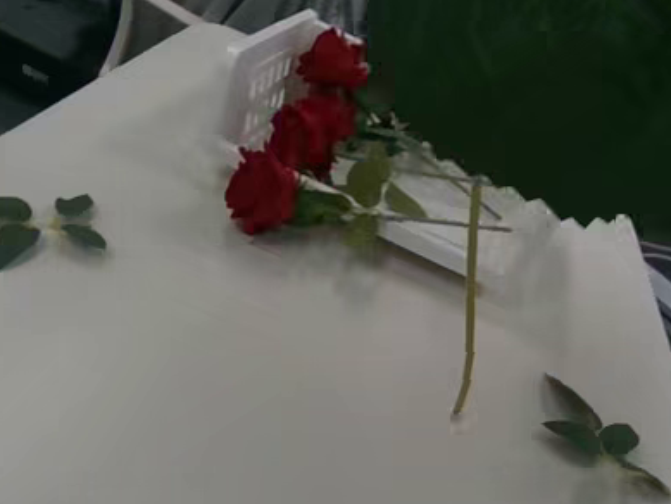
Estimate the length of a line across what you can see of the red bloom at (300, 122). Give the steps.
Real size: about 6.6 cm
Endpoints: (280, 110), (335, 143)
Size in pixels = sqrt((335 - 280)^2 + (143 - 110)^2) = 64 px
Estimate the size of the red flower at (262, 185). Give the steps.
Real size: about 7.0 cm
Endpoints: (262, 152), (262, 230)
Size in pixels = 230 - 152 = 78 px
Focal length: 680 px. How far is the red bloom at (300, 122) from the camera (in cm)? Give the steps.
Depth = focal length * real size / size in pixels = 680 * 6.6 / 64 = 70.1 cm
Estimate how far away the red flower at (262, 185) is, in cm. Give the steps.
Depth = focal length * real size / size in pixels = 680 * 7.0 / 78 = 61.0 cm
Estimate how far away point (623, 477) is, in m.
0.57
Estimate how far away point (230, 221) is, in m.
0.65
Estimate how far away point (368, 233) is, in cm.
66.1
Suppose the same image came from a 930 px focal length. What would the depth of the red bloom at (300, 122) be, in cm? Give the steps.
Depth = focal length * real size / size in pixels = 930 * 6.6 / 64 = 95.9 cm
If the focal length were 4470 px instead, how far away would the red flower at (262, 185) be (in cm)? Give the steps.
Depth = focal length * real size / size in pixels = 4470 * 7.0 / 78 = 401.2 cm
